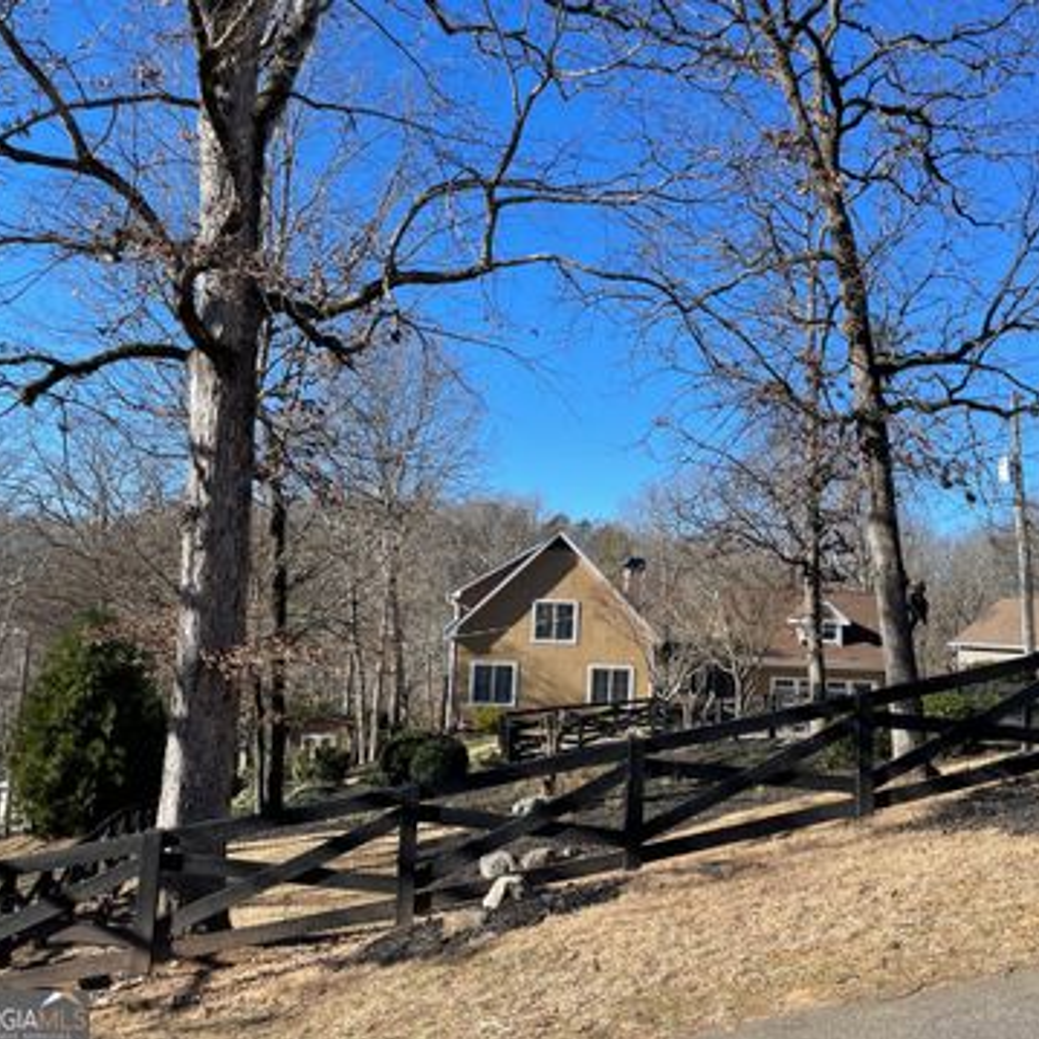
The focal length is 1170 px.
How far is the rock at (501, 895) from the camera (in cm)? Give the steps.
Edges: (481, 903), (525, 880)
Physical size ~ 33.4 cm
Size in the image = sqrt((525 - 481)**2 + (903 - 880)**2) = 50 px
Depth = focal length * physical size / size in the image = 1170 * 33.4 / 50 = 781.6 cm
